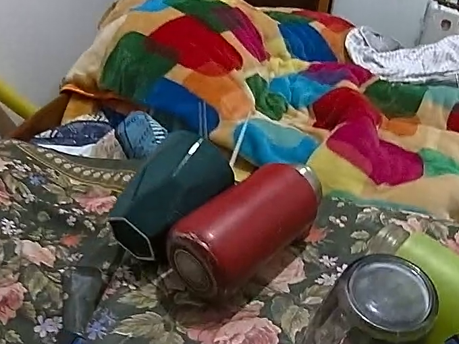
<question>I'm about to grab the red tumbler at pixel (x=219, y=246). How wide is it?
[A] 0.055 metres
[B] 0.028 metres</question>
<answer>[A] 0.055 metres</answer>
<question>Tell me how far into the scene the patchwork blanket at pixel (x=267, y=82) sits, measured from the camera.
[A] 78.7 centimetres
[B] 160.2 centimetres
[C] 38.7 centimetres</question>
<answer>[A] 78.7 centimetres</answer>
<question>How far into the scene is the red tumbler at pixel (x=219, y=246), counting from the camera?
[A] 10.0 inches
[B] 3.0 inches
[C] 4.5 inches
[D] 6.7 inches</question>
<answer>[A] 10.0 inches</answer>
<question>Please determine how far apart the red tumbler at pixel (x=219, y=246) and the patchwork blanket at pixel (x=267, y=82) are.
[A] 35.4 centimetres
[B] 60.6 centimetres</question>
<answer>[B] 60.6 centimetres</answer>
